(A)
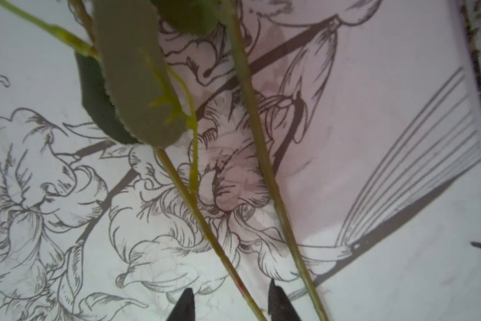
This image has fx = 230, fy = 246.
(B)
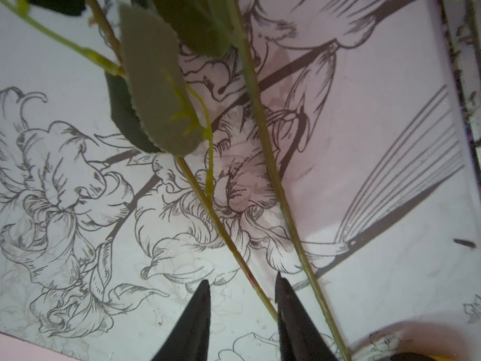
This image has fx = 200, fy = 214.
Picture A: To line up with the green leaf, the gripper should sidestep left.
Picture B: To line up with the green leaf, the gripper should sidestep left.
